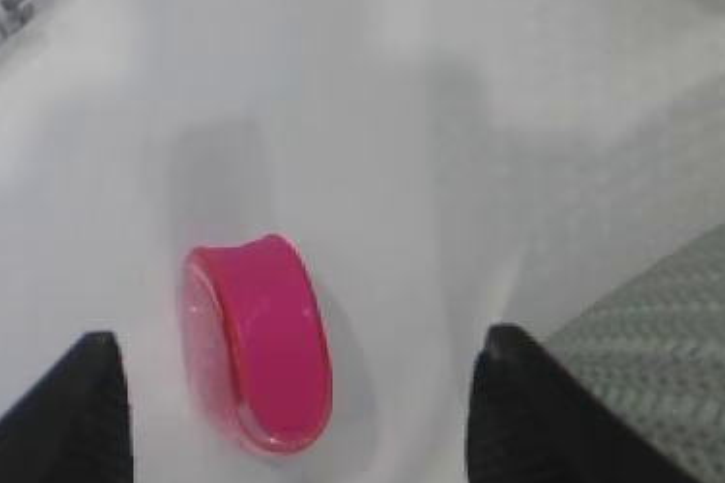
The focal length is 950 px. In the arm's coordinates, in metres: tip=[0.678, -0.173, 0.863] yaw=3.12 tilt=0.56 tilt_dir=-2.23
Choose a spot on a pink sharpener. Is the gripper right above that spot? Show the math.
Pink sharpener: at (252, 323)
Going straight down, the gripper lands at: (175, 295)
Error right in the image ≈ 0.009 m
Error up in the image ≈ -0.003 m
Image right, in the arm's axes = (cos(yaw), sin(yaw)) = (cos(3.12), sin(3.12)) = (-1.000, 0.022)
Image up, in the arm's axes = (-sin(yaw), cos(yaw)) = (-0.022, -1.000)
Move = error right × image right + error up × image up = 0.009 × (-1.000, 0.022) + (-0.003) × (-0.022, -1.000) = (-0.009, 0.003) m
Goal = tip + move = (0.678, -0.173) + (-0.009, 0.003) = (0.669, -0.170) m
Length of the move = √((-0.009)² + 0.003²) = 0.009 m
Lined up (within 0.02 m)? 0.009 < 0.02, so yes
